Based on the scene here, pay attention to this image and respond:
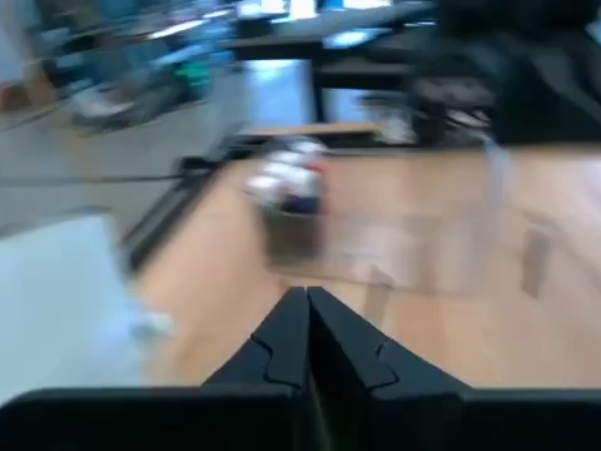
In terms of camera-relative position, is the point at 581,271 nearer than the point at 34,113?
Yes

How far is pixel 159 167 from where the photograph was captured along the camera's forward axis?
3033 mm

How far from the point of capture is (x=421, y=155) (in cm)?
68.4

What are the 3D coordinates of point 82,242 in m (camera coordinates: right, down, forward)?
(-0.112, 0.009, 0.199)

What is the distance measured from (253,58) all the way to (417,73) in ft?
3.462

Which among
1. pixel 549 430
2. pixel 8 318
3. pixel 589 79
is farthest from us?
pixel 589 79

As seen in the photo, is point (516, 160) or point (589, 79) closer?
point (589, 79)

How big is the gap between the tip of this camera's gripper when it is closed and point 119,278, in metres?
0.154

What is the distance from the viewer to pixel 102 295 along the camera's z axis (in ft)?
0.682

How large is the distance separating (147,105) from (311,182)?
179.39 inches

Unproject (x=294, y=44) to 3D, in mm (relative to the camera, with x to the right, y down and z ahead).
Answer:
(-18, -508, 1142)

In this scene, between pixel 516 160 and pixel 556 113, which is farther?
pixel 516 160

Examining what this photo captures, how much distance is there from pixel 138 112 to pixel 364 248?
14.808 ft

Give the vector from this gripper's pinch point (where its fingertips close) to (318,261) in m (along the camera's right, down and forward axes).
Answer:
(0.019, 0.020, 0.352)

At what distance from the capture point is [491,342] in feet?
1.148

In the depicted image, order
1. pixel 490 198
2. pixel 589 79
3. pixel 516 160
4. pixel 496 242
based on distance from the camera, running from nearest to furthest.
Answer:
pixel 589 79 < pixel 496 242 < pixel 490 198 < pixel 516 160

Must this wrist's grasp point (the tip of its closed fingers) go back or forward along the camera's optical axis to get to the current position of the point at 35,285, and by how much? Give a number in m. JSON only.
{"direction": "forward", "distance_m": 0.073}

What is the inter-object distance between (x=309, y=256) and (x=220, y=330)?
0.126 meters

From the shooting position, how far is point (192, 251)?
1.704 feet

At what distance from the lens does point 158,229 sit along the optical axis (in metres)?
0.552

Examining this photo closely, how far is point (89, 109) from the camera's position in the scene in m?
4.270

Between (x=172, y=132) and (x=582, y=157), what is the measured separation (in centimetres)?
365.1

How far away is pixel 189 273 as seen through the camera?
0.477 m

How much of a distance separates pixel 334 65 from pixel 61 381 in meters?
1.062

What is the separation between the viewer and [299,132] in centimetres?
80.3

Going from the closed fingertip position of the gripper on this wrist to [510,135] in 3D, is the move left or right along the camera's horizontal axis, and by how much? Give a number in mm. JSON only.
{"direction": "right", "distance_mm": 138}

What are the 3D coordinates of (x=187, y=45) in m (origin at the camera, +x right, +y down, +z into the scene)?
(-1.247, -1.972, 4.357)
